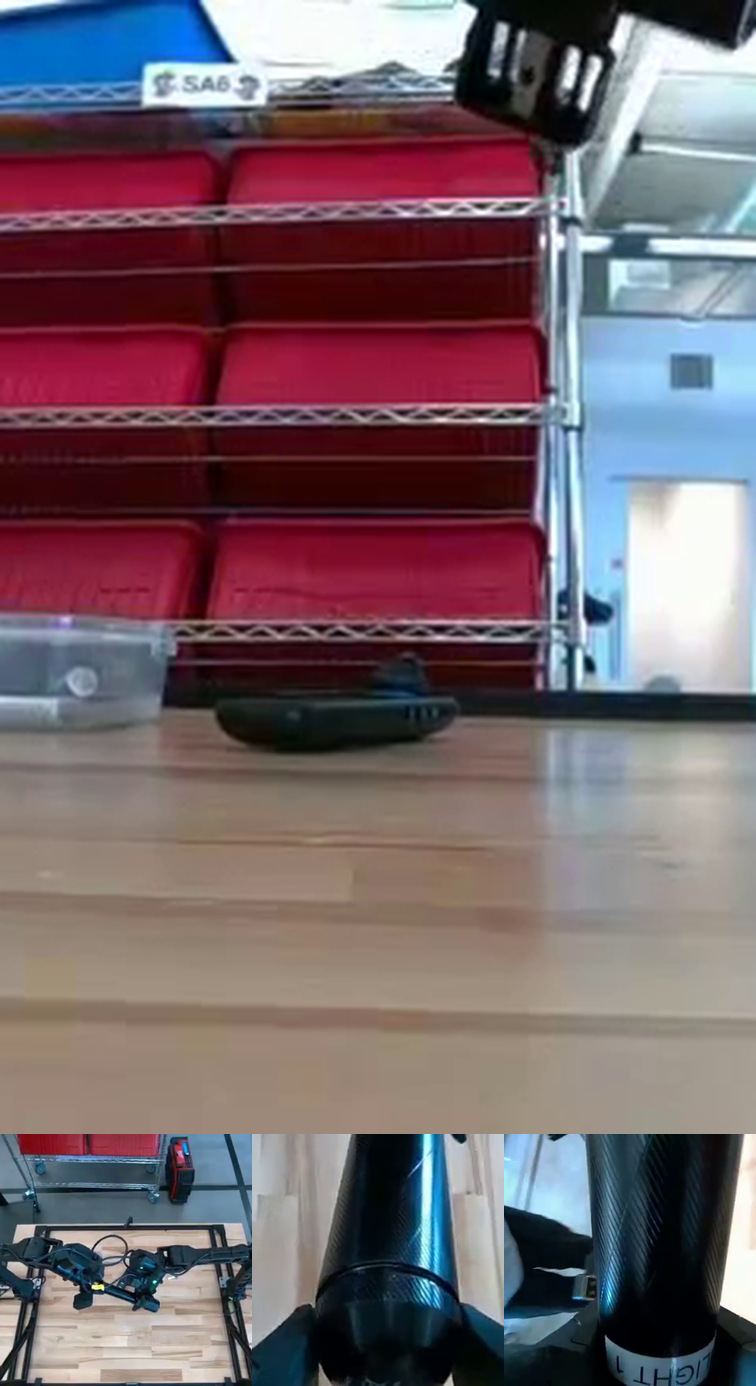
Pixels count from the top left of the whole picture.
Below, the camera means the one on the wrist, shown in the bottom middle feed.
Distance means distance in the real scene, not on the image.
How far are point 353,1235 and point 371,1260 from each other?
1.1 centimetres

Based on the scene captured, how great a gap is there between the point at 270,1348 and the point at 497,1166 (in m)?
0.46

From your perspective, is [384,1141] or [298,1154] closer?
[384,1141]

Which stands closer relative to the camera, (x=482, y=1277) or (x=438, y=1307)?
(x=438, y=1307)

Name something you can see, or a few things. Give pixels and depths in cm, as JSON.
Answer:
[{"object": "long black cylindrical flashlight", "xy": [386, 1242], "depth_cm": 9.6}]

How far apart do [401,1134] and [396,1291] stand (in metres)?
0.06

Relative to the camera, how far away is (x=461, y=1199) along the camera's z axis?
0.47 meters

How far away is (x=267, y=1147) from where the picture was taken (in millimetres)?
435

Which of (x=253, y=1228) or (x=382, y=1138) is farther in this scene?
(x=253, y=1228)

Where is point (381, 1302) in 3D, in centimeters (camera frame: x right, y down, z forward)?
(0.1, 0.9, 8.7)

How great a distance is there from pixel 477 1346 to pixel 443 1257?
0.078 feet

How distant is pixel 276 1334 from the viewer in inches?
3.29

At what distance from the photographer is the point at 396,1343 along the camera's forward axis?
0.280ft

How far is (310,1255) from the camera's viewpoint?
41.4 cm

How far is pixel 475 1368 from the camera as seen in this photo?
0.09 meters

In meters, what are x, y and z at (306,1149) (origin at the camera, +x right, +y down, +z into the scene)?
(-0.081, -0.124, 0.444)

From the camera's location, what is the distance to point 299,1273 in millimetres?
406

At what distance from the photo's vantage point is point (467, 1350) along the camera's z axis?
93 mm
